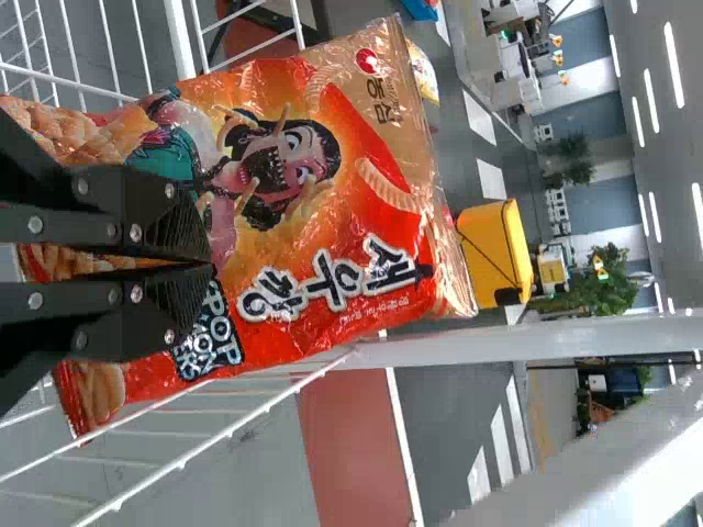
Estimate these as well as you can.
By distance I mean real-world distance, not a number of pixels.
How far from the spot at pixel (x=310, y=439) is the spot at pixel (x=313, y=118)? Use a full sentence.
The vector from the spot at pixel (x=313, y=118) to the spot at pixel (x=310, y=439) has a length of 185.8 cm.
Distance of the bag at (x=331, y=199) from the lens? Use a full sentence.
From where the picture was taken, the bag at (x=331, y=199) is about 21.4 cm away.
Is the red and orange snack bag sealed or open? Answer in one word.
Sealed
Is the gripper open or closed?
Closed, or nearly so
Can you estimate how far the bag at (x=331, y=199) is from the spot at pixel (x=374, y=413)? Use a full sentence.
The spot at pixel (x=374, y=413) and the bag at (x=331, y=199) sit about 229.2 cm from each other.
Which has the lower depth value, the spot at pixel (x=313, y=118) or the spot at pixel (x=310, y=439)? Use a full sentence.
Between the spot at pixel (x=310, y=439) and the spot at pixel (x=313, y=118), the nearer to the camera turns out to be the spot at pixel (x=313, y=118).
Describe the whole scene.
A black gripper is at a red and orange snack bag with Korean lettering and a cartoon character on it, next to white wire racking. Behind it is a large indoor space with a grey floor, white floor markings, a yellow object and some green plants. The view is turned on its side, so the ceiling lights appear on the right.
